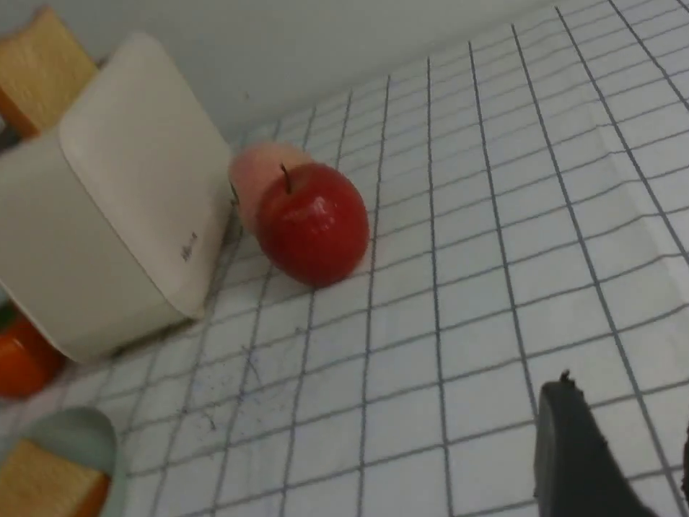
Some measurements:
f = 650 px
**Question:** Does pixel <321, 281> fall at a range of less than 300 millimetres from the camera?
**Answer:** no

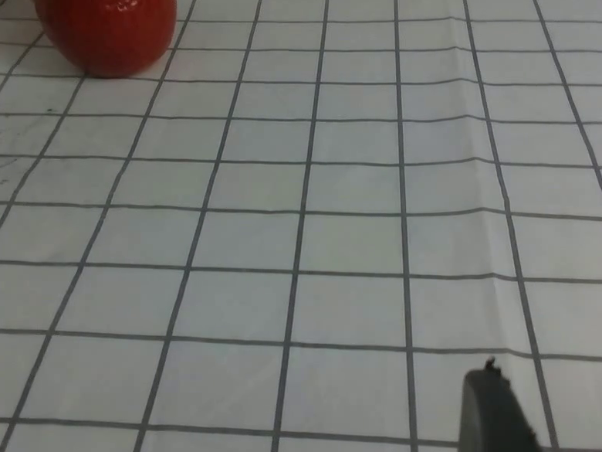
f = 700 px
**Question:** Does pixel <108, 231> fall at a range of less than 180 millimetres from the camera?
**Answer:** no

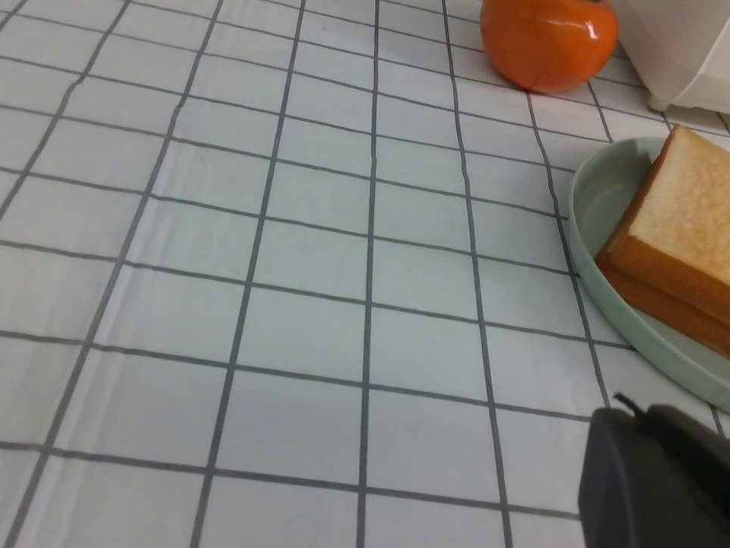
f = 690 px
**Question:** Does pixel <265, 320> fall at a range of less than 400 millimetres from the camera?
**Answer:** yes

